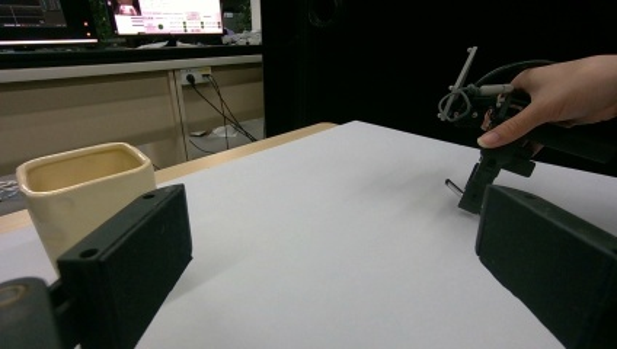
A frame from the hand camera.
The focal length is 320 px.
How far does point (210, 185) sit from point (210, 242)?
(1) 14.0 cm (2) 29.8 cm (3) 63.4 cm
1
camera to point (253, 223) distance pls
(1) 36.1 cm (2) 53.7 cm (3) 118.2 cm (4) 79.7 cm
1
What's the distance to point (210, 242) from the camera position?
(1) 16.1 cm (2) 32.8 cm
2
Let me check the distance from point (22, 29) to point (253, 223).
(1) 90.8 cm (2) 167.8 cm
2
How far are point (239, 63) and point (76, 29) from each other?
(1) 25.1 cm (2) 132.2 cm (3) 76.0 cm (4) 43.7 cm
3
